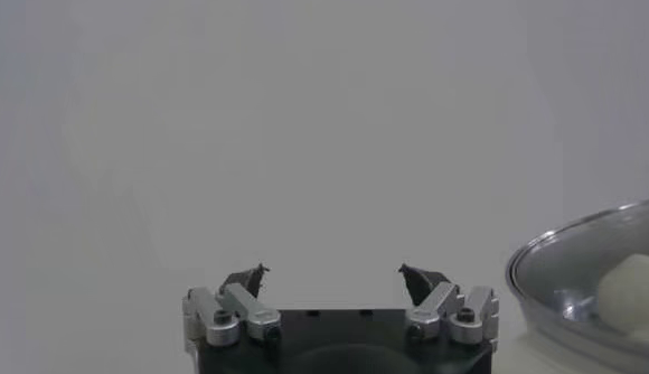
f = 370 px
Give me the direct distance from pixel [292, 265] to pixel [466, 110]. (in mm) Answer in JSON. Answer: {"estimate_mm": 347}
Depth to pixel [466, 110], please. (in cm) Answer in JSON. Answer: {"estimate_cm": 56.4}
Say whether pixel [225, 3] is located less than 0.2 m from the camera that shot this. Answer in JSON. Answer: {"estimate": false}
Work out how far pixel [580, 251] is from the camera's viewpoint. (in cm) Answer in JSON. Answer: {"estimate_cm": 34.7}
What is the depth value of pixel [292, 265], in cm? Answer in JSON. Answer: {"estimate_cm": 52.6}
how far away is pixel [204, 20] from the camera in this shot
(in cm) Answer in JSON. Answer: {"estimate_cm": 50.0}
